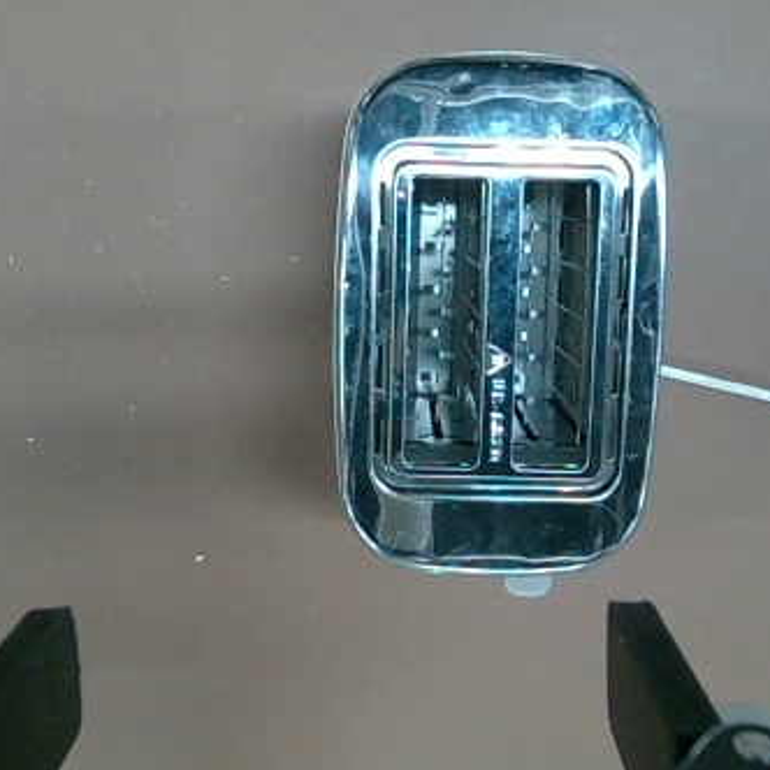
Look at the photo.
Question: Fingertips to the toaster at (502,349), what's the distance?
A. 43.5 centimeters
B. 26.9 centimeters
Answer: B

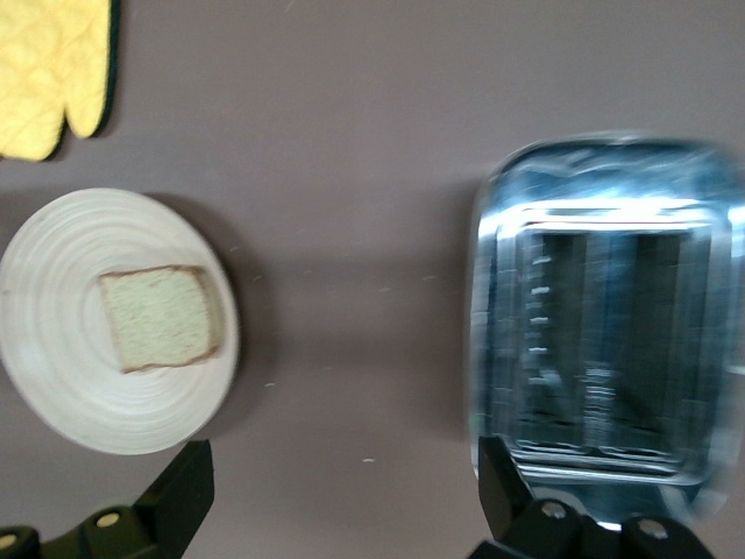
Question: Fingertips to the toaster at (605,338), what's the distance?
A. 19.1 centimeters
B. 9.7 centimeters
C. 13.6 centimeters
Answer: A

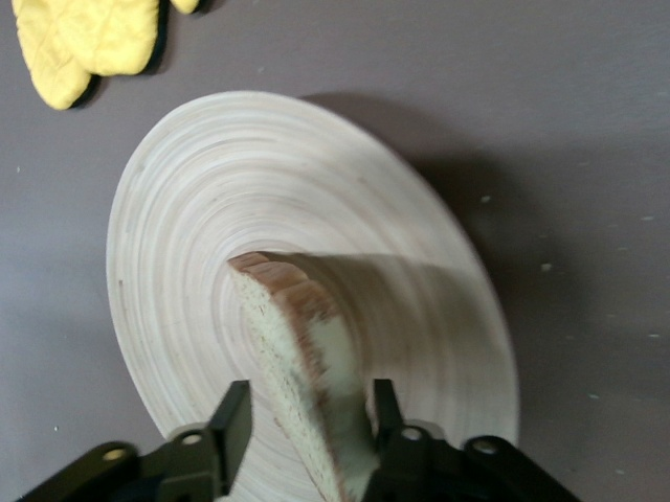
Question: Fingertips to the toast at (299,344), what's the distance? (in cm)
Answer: 3.1 centimeters.

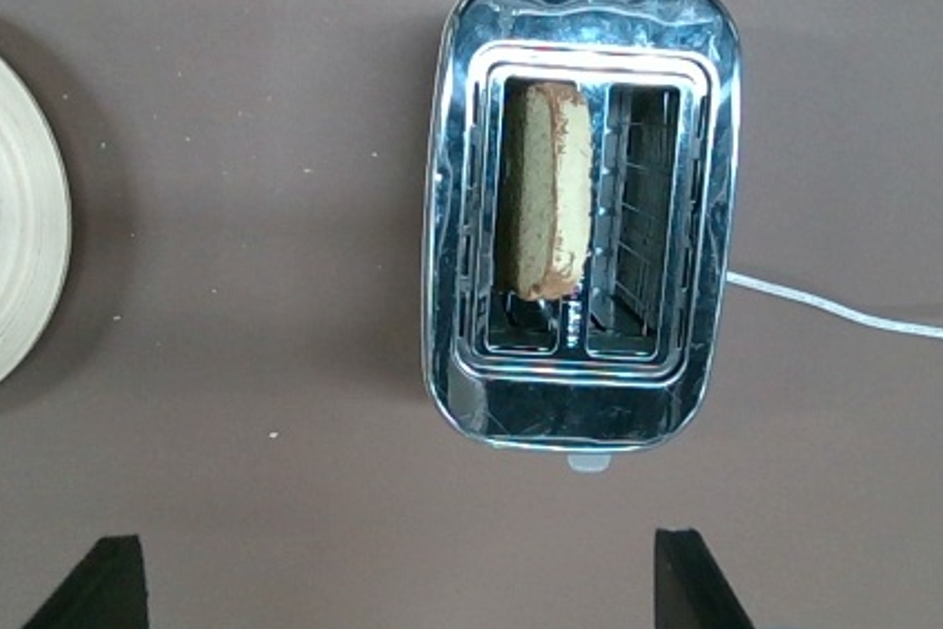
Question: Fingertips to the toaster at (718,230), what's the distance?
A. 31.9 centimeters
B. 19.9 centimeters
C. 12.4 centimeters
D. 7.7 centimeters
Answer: A

